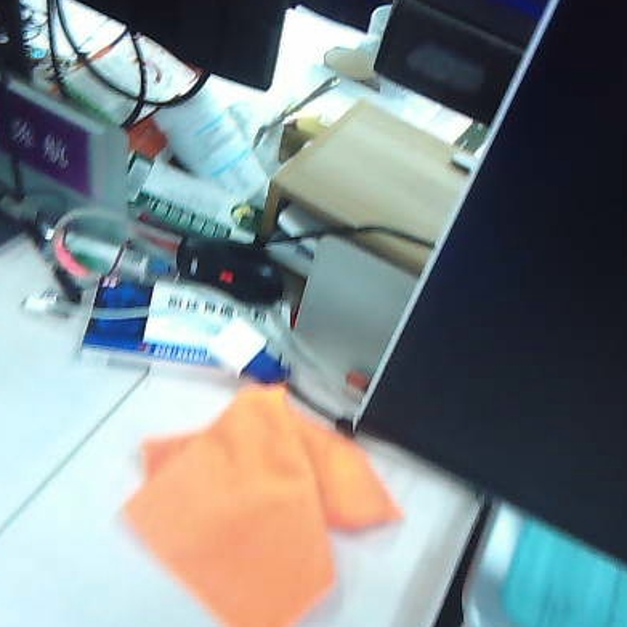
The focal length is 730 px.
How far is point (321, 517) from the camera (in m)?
0.591
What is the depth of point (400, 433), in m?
0.449
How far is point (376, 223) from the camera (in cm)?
68.8
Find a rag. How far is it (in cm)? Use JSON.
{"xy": [255, 518], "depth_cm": 58.9}
